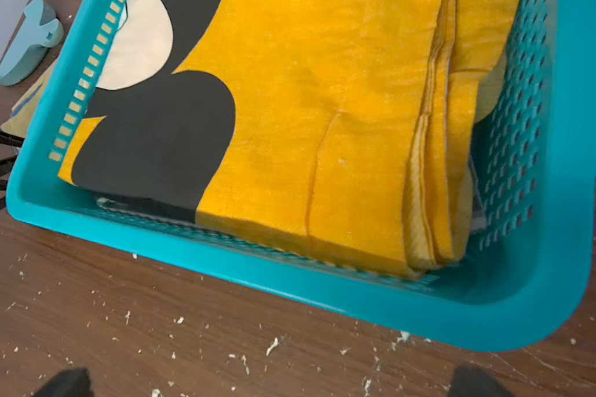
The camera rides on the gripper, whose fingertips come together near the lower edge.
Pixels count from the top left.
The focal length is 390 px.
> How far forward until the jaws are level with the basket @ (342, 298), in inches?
~2.4 in.
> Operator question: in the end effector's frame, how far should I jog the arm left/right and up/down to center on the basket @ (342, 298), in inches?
1.6 in right, 1.1 in down.
